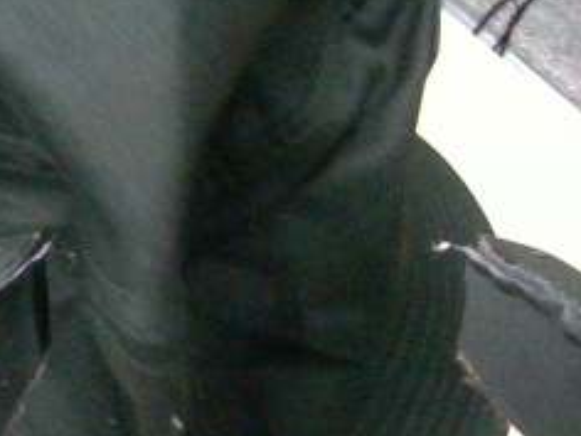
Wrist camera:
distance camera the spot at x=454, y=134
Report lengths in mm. It's 451 millimeters away.
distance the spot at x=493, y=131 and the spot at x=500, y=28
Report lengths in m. Best guess: 1.128 meters.
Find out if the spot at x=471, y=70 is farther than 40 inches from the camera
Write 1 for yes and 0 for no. 0
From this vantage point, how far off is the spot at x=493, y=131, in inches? Roughly 18.0 inches.
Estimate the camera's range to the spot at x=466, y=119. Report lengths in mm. Around 460 millimeters.
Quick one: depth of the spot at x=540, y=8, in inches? It's about 59.1 inches away.
